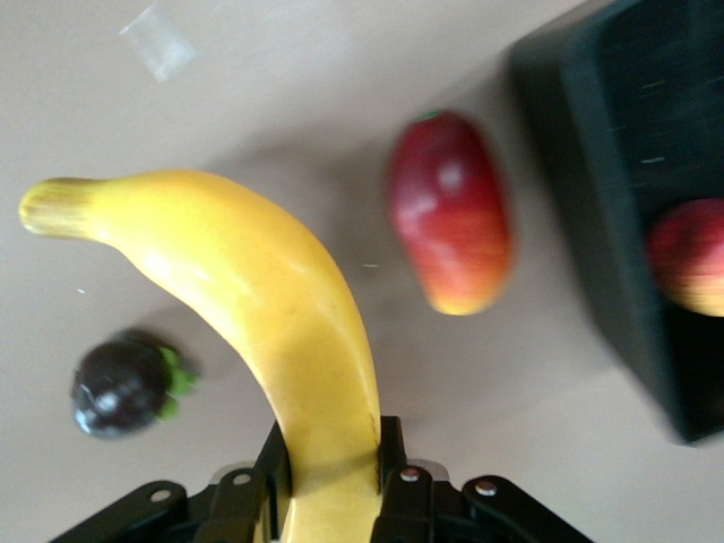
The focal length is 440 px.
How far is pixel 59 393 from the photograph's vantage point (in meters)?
0.319

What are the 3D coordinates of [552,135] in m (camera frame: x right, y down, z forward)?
(0.093, -0.070, 0.216)

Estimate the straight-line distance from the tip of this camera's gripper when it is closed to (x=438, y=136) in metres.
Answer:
0.149

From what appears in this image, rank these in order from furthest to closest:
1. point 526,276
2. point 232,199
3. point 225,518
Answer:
point 526,276, point 232,199, point 225,518

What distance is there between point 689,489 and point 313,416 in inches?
18.85

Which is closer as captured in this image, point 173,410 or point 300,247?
point 300,247

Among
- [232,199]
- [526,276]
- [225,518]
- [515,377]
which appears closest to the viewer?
[225,518]

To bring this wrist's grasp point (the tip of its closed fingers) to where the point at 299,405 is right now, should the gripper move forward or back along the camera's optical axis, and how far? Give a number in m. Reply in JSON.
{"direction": "back", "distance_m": 0.036}

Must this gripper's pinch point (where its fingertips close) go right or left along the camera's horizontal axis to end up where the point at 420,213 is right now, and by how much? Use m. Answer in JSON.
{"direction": "right", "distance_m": 0.039}

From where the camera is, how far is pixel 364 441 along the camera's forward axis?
0.135m

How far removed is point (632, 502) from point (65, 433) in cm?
51.7

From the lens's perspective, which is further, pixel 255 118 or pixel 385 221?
pixel 385 221

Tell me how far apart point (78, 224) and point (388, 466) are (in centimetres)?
10.8

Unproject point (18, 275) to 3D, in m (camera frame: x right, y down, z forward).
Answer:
(-0.221, -0.001, 0.276)

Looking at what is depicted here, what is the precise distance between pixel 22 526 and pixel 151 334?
240mm

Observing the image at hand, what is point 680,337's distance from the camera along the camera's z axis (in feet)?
1.000

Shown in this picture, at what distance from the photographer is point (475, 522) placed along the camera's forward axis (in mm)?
104

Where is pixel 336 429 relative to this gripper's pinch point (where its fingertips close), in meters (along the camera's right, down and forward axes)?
(0.002, -0.016, -0.032)

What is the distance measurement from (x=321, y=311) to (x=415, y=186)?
0.120m

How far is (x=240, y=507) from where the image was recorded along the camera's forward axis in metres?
0.103

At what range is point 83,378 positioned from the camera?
0.262 metres

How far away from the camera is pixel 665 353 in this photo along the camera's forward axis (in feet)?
0.988

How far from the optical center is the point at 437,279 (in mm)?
250

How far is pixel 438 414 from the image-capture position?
0.357 m

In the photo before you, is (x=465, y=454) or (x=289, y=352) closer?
(x=289, y=352)

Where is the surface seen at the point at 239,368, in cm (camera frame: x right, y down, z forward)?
(-9.3, 6.7, 32.1)

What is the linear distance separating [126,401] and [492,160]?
0.255 meters
